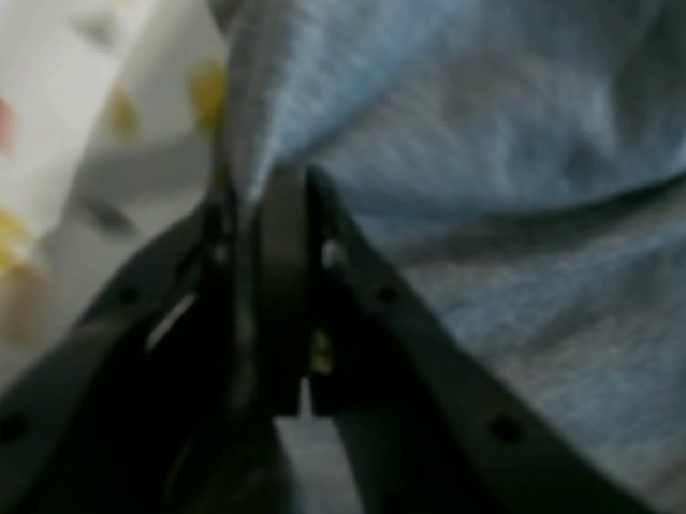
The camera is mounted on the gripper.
Question: What's the camera's distance to pixel (641, 132), in cm? Digits only.
Answer: 16.3

Question: What's the distance from my viewpoint to pixel (395, 145), in cm? Digits only.
Answer: 13.3

Question: Let me know whether pixel (636, 126) is farther from the camera than 20 centimeters.
Answer: No

Question: Pixel (181, 143) or pixel (542, 2): which one is farther away from the camera?
Answer: pixel (542, 2)

Question: For this image, determine the depth of pixel (320, 0). In cm, please. Digits only.
Answer: 11.6

